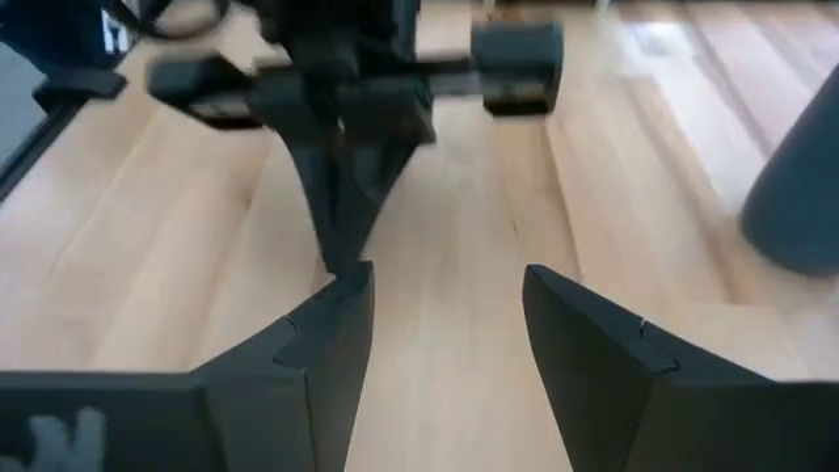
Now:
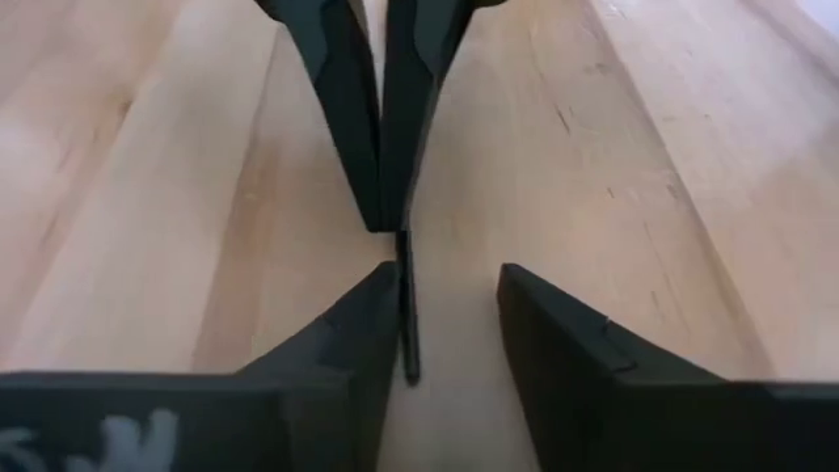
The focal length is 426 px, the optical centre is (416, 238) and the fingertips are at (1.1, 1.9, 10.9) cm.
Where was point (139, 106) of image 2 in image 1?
[256, 200]
